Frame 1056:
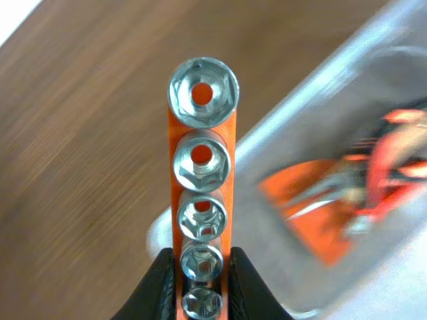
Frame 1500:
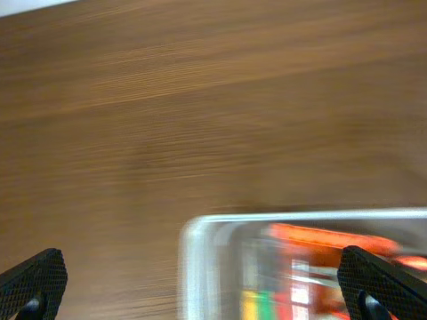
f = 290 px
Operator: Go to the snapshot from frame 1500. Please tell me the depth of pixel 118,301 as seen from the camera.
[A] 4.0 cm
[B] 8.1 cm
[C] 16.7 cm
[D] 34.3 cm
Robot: D
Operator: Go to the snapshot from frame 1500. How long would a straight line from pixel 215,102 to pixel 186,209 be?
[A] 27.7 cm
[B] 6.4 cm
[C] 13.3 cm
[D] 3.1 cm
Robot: C
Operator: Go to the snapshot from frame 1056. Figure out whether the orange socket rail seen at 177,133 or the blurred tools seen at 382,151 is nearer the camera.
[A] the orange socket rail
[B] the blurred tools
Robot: A
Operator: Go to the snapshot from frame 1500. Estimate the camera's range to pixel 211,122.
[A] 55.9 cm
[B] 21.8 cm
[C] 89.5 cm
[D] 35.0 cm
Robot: D
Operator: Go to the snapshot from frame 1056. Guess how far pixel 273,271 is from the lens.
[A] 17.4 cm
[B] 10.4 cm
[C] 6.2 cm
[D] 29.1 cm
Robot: D
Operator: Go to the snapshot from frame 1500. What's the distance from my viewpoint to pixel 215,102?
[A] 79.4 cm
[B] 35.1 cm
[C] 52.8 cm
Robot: B
